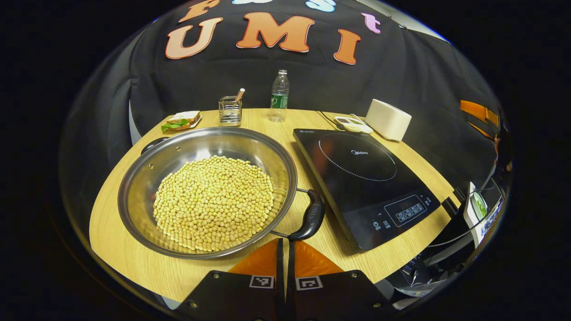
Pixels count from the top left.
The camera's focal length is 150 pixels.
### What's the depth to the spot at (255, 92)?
70.0 cm.

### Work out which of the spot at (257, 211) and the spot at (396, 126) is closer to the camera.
The spot at (257, 211).

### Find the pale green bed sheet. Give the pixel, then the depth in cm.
No pale green bed sheet in view.

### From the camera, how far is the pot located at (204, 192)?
21.6 cm.

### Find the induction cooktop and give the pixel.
(364, 182)

